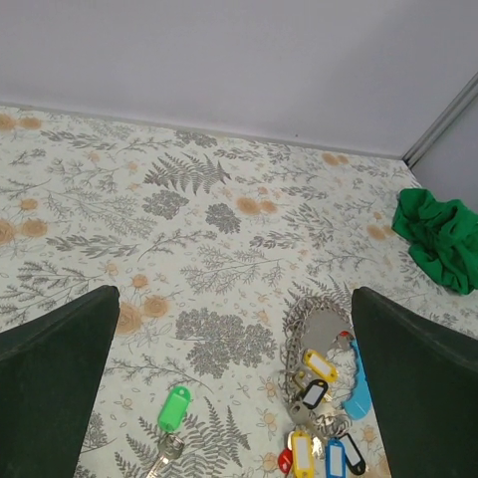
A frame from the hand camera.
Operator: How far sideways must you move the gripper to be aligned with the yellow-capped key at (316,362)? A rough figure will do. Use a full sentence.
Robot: The TCP must translate sideways to align with the yellow-capped key at (316,362), by 10 cm right.
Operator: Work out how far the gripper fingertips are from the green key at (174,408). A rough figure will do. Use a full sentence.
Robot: The straight-line distance between the gripper tips and the green key at (174,408) is 29 cm.
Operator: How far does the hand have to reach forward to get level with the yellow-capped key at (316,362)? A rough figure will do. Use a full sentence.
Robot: Along the gripper's pointing direction, the yellow-capped key at (316,362) lies ahead of the fingertips by 12 cm.
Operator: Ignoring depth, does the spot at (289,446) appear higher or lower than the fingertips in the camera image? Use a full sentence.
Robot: The spot at (289,446) is lower in the camera image.
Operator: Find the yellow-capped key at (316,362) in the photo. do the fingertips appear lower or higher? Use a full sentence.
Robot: In the photo, the fingertips appear higher than the yellow-capped key at (316,362).
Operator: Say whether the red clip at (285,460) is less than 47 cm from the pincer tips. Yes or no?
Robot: Yes.
